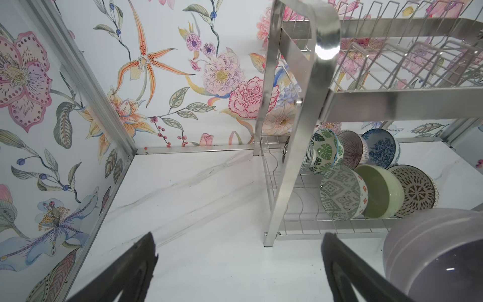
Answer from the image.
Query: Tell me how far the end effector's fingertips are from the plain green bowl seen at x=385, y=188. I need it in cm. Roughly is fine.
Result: 39 cm
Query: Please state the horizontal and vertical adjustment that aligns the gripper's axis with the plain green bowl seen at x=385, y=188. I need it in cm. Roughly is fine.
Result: right by 30 cm; down by 14 cm
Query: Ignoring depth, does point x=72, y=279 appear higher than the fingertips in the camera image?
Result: no
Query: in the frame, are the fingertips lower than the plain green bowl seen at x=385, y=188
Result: yes
